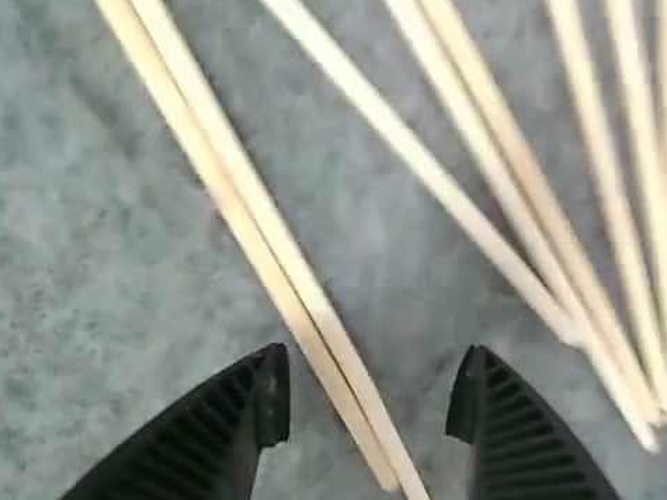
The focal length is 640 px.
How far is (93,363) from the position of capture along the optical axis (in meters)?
0.151

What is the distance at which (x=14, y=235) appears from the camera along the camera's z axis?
13.8cm

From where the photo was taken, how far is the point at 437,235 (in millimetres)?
170

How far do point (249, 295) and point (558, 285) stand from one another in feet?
0.286

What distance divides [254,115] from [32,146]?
0.048 metres

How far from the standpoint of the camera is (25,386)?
0.148 m

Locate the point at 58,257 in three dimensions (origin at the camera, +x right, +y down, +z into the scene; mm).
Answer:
(-62, 2, 142)

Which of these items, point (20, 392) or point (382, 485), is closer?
point (20, 392)

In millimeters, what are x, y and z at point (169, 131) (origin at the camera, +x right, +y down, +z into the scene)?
(-36, -26, 142)

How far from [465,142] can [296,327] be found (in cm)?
6.4

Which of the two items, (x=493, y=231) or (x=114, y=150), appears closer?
(x=114, y=150)

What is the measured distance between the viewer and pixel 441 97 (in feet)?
0.521

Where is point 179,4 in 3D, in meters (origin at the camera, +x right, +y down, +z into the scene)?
(-0.033, -0.052, 0.136)

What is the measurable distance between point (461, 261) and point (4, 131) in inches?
4.52

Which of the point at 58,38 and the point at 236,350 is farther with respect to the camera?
the point at 236,350

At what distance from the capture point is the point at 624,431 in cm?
21.3

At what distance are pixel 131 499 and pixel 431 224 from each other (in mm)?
106

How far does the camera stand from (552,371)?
7.72 inches

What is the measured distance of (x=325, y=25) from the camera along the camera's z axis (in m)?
0.146

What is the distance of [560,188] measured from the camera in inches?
7.02

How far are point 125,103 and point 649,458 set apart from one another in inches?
7.94
